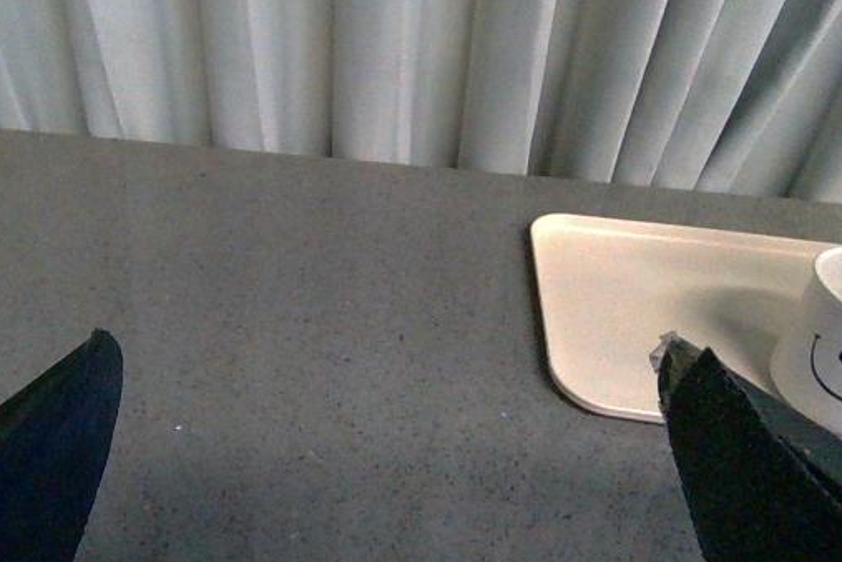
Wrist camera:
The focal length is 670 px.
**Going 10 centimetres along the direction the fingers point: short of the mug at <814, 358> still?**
Yes.

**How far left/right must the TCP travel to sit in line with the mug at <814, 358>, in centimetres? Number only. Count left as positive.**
-29

